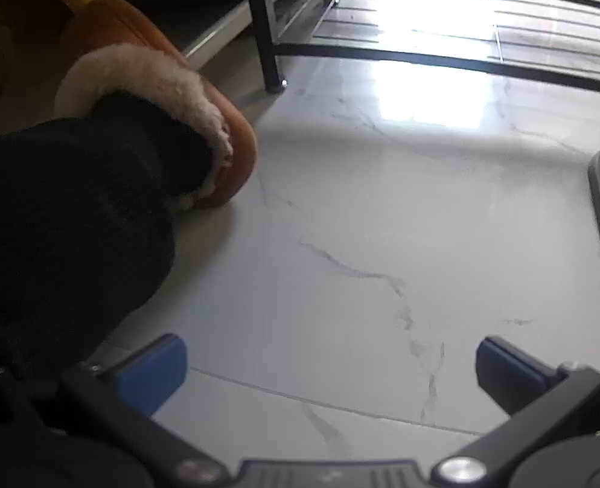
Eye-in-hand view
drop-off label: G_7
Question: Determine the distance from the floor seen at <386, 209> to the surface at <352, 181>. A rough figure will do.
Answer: 5 cm.

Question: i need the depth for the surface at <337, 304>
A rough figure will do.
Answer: 32 cm.

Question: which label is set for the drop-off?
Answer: It's G_7

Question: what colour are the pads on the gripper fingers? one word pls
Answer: Blue

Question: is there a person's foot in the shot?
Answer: Yes, a foot in a slipper is visible at the upper left.

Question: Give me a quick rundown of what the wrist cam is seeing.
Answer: The camera looks down at a pale, glossy marble-look floor, with the open gripper's two blue-padded fingers at the bottom. On the left is someone's leg in dark clothing with a fleece-trimmed brown slipper on the foot. A dark metal rack stands at the top, with bright light reflecting off the floor near it.

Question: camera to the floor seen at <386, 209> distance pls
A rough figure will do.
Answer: 37 cm.

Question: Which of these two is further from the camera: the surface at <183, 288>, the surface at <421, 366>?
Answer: The surface at <183, 288>.

